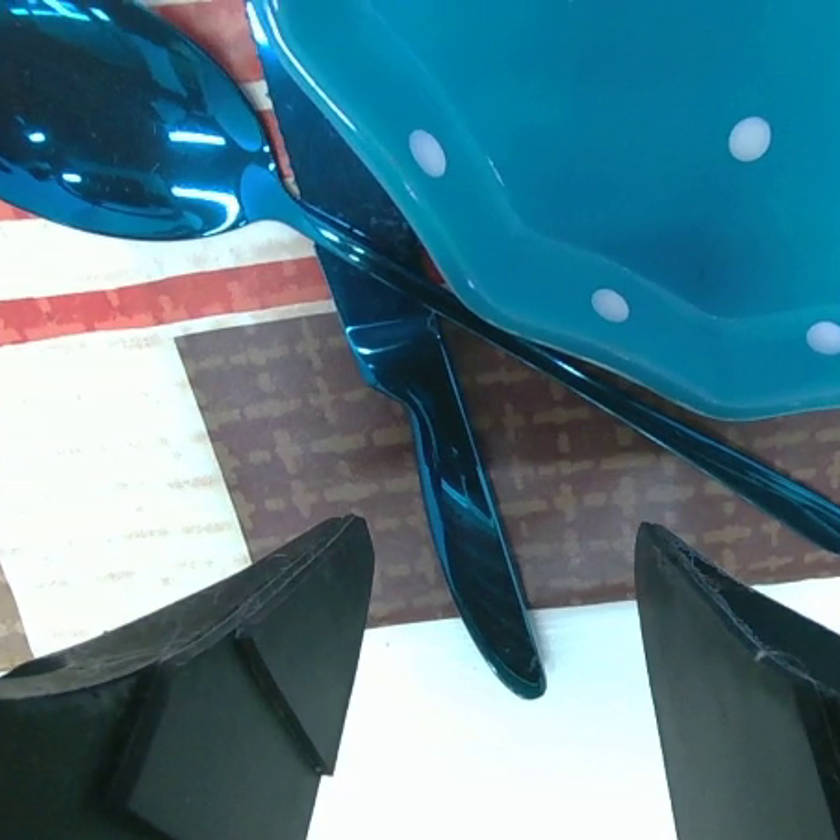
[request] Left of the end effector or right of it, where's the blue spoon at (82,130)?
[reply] Left
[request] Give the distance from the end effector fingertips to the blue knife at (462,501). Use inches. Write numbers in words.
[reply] One inch
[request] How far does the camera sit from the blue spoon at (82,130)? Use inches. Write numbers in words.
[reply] Five inches
